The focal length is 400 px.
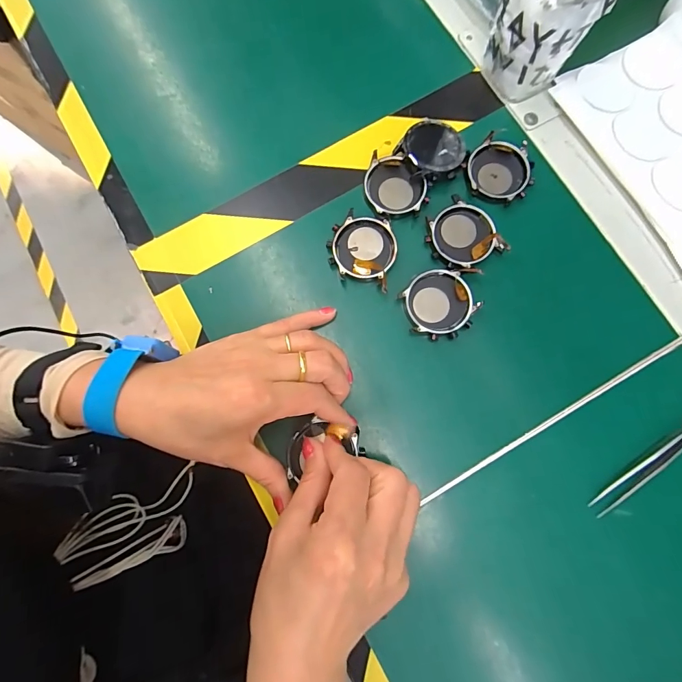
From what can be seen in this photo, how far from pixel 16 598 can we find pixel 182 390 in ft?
0.69

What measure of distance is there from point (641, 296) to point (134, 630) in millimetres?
462

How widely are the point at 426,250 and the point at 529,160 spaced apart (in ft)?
0.34

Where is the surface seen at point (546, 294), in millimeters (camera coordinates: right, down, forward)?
(146, -33, 283)

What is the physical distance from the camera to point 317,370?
0.759ft

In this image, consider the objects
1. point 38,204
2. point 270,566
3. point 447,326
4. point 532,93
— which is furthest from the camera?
point 38,204

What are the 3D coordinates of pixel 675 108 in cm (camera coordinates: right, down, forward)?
(25.3, -17.6, 30.0)

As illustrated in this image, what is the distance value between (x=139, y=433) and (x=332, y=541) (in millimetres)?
123

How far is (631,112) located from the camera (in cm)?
29.8

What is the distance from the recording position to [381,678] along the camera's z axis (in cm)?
23.2

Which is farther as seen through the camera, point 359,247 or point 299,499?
point 359,247

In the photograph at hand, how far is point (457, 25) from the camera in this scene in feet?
1.09

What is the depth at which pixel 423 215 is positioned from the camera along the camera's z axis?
0.28m

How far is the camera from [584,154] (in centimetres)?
29.8

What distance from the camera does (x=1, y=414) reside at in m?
0.24

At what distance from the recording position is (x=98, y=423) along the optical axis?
0.22 m

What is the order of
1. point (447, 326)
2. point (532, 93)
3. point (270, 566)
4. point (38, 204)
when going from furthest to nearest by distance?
1. point (38, 204)
2. point (532, 93)
3. point (447, 326)
4. point (270, 566)

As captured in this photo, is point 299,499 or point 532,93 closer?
point 299,499

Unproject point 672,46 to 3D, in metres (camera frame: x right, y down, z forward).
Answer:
(0.256, -0.228, 0.307)

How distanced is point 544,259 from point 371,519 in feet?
0.70

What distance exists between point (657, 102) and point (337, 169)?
24.7 centimetres

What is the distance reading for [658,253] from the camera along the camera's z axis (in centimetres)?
28.3

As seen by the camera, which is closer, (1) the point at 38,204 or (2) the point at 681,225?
(2) the point at 681,225
